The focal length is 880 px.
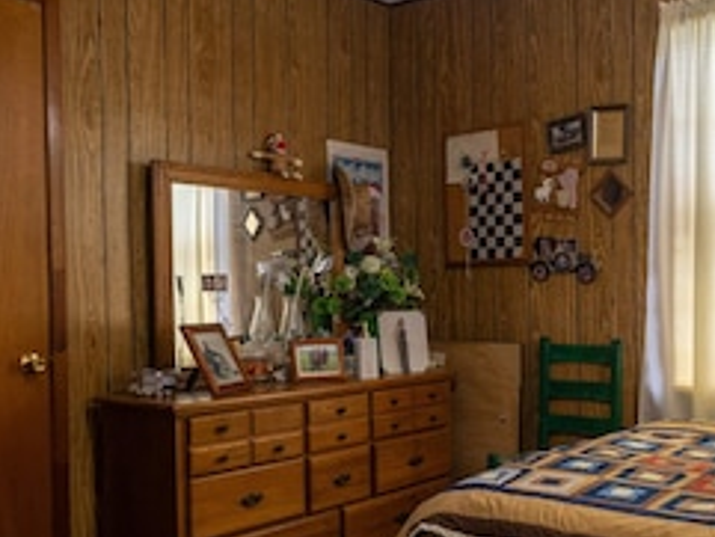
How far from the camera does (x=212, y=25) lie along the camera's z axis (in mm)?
3696

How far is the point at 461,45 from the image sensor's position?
417cm

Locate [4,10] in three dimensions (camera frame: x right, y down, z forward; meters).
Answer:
(-1.15, -0.84, 3.09)

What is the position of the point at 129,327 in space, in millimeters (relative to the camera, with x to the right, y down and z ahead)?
(-837, 229, 3394)

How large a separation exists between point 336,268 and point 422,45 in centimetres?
122

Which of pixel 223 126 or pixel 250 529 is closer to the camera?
pixel 250 529

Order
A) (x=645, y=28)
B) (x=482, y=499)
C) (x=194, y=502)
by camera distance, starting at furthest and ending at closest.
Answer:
(x=645, y=28) > (x=194, y=502) > (x=482, y=499)

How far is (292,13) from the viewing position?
4.01 metres

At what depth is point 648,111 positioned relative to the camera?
11.6 feet

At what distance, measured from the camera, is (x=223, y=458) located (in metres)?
3.01

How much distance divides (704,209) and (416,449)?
154cm

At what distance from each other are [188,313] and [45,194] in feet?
2.22

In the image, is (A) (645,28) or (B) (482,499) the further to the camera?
(A) (645,28)

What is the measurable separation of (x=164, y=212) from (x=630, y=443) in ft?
6.22

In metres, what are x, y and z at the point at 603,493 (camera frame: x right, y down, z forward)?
(0.60, 0.55, 2.06)

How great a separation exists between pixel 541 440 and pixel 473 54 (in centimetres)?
180

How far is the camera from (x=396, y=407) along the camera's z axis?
3625 mm

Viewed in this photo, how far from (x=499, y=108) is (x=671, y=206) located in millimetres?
976

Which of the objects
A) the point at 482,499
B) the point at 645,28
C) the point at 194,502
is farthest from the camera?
the point at 645,28

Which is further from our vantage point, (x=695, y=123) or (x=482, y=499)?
(x=695, y=123)

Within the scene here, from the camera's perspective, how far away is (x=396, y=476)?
3.63 m

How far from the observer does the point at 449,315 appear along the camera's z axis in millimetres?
4207

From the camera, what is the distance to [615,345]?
3588mm
